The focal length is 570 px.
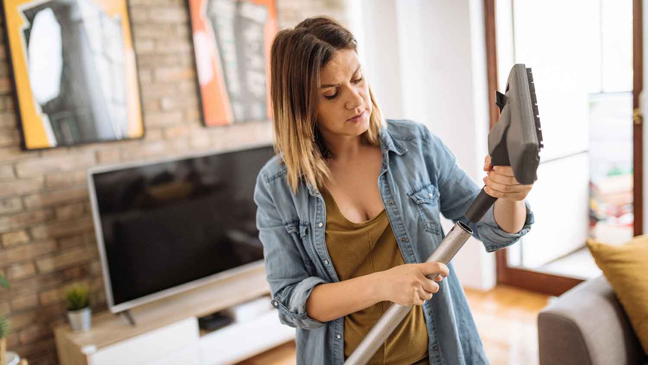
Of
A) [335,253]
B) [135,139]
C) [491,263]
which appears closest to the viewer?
[335,253]

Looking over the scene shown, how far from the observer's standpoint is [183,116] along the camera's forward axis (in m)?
3.05

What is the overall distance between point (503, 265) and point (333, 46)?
109 inches

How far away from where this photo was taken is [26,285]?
2.56 meters

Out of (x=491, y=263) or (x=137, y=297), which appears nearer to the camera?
(x=137, y=297)

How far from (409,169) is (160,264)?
6.26ft

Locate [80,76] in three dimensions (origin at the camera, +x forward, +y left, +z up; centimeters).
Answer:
(267, 115, 50)

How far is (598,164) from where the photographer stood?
9.79 feet

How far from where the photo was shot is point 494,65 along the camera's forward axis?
330 cm

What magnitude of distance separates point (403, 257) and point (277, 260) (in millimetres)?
248

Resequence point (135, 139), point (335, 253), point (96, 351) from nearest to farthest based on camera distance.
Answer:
point (335, 253) < point (96, 351) < point (135, 139)

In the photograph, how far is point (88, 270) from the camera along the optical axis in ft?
9.01

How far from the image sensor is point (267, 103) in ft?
11.1

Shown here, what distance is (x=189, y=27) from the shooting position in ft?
10.0

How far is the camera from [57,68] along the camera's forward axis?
102 inches

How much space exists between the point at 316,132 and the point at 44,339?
6.90ft

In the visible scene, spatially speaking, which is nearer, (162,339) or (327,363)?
(327,363)

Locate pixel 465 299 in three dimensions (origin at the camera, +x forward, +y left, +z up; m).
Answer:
(1.19, -0.30, -0.25)

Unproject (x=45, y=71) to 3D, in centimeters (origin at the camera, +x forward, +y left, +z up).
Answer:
(256, 126, 50)

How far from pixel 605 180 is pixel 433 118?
104cm

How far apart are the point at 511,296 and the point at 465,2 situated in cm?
173

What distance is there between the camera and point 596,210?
3057 millimetres

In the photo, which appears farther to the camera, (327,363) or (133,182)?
(133,182)
